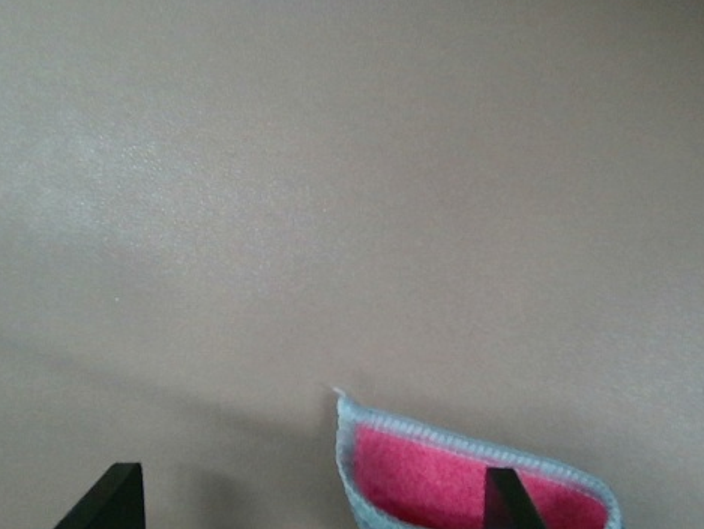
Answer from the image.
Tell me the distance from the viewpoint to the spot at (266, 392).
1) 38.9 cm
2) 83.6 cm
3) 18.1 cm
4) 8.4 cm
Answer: 3)
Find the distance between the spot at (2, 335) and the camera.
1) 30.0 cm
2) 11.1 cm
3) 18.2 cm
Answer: 3)
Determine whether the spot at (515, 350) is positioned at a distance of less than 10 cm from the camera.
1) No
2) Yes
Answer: 1)
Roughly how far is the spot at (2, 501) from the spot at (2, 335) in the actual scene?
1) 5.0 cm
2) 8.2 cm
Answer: 1)
